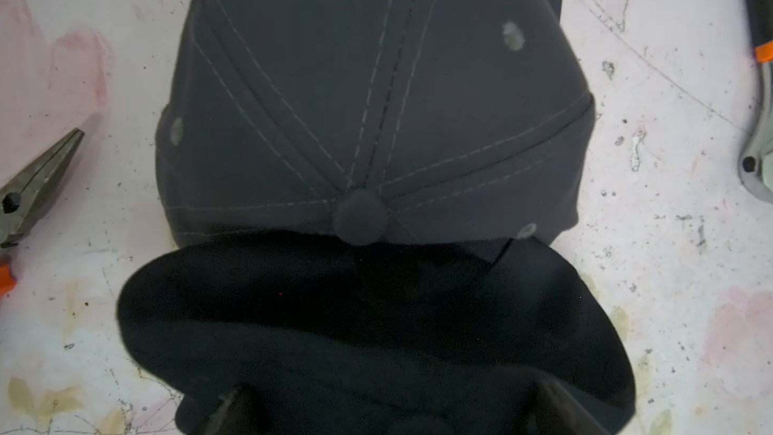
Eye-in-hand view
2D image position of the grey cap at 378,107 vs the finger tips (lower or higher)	higher
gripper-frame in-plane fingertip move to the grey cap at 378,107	left: 0.4 cm; up: 6.6 cm
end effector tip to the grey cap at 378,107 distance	7.4 cm
